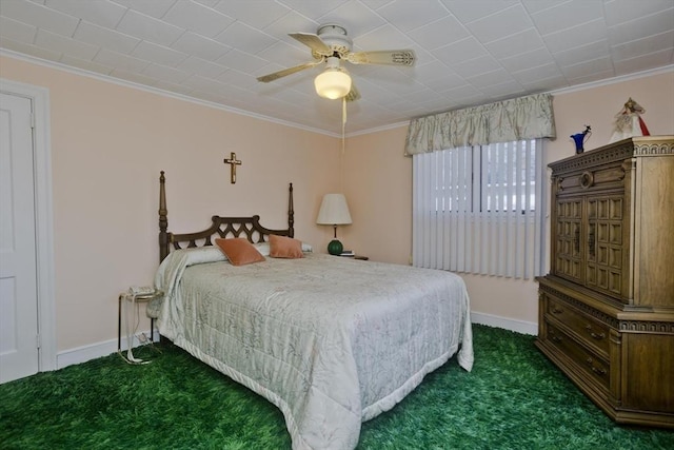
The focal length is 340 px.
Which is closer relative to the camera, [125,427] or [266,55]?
[125,427]

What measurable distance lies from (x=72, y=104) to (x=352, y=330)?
3.02 metres

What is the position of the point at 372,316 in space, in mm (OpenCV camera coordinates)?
(204, 530, 1941)

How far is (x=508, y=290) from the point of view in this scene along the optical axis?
3.75m

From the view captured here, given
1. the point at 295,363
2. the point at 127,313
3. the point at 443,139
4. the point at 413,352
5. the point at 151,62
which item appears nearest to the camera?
the point at 295,363

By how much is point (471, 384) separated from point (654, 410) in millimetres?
1029

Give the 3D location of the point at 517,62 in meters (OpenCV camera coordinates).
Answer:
(1.47, -1.32, 2.73)

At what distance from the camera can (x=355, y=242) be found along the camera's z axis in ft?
17.0

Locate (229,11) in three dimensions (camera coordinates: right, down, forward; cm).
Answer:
(-65, -129, 203)

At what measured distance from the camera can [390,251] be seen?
15.7 ft

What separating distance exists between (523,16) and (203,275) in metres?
2.95

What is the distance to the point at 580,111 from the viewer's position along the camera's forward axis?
10.6 ft

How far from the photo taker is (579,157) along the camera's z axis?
103 inches

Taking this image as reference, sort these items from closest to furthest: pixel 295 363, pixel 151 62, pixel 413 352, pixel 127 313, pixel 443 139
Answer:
pixel 295 363 < pixel 413 352 < pixel 151 62 < pixel 127 313 < pixel 443 139

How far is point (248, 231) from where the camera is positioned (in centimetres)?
411

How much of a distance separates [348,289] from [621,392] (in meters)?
1.78

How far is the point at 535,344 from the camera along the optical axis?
319cm

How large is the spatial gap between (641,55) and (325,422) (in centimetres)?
347

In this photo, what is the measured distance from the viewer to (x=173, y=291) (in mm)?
2928

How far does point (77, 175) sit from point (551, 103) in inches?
176

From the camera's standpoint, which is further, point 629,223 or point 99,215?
point 99,215

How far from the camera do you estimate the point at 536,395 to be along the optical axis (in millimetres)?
2346

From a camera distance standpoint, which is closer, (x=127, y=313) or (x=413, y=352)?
(x=413, y=352)
